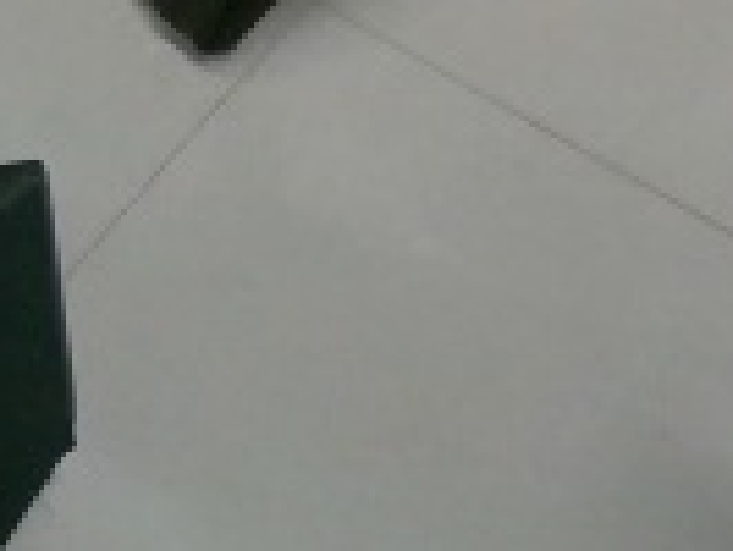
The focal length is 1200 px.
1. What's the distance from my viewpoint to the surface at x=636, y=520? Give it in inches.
approximately 5.9 inches
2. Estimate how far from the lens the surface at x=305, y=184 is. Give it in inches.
approximately 6.8 inches
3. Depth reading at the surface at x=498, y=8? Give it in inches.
approximately 7.1 inches
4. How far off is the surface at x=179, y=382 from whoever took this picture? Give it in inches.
approximately 6.5 inches
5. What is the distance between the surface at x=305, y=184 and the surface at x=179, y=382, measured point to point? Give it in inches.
approximately 1.3 inches
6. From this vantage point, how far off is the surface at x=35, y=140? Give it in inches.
approximately 7.2 inches
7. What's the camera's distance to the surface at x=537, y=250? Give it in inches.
approximately 6.5 inches
